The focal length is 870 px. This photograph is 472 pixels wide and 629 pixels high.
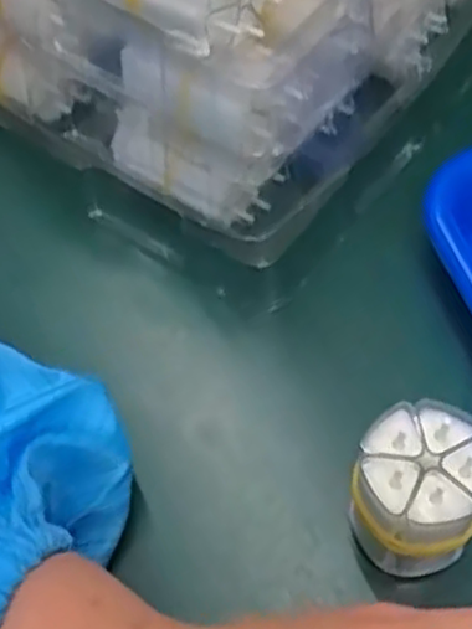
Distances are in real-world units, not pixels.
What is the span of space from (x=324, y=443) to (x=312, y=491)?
0.77 inches

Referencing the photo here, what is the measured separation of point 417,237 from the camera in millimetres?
366

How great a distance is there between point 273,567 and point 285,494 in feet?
0.09

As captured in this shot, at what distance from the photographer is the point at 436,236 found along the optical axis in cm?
33.0

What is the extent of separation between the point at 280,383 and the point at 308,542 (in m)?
0.06

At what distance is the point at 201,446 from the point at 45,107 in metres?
0.17

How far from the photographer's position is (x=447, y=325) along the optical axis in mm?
351

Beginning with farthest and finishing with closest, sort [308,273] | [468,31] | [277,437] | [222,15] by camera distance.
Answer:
[468,31]
[308,273]
[277,437]
[222,15]

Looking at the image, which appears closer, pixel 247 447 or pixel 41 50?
pixel 247 447

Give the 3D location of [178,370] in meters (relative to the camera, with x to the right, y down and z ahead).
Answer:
(-0.022, 0.022, 0.339)

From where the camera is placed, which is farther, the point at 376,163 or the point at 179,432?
the point at 376,163

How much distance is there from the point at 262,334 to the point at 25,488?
11.8 cm

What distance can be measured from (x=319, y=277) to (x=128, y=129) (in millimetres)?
97

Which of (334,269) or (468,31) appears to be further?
(468,31)

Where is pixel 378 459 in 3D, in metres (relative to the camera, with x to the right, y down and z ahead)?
(0.041, 0.042, 0.251)

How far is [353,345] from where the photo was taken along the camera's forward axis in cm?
34.0

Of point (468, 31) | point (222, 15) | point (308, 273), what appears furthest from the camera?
point (468, 31)

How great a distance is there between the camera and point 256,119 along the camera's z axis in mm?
303

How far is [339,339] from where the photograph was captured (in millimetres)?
340

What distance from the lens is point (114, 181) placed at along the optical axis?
35.7 centimetres

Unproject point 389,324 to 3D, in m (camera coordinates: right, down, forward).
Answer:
(0.061, 0.004, 0.347)

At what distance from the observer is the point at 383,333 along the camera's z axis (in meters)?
0.34

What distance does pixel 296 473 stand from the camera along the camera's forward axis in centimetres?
30.9
